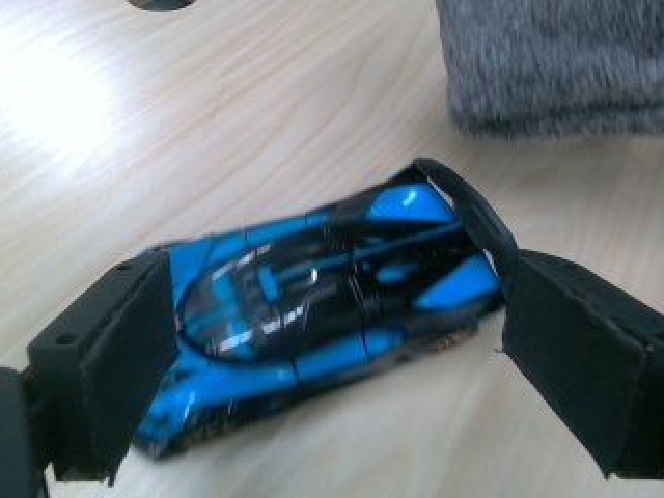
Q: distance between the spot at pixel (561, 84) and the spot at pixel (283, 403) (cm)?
16.0cm
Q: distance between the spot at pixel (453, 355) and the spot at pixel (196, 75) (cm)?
19.8cm
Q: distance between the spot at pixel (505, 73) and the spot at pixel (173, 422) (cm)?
17.5cm
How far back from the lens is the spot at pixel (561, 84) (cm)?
18.2cm
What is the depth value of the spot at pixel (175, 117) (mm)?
227mm
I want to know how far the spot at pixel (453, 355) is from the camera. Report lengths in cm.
17.5cm
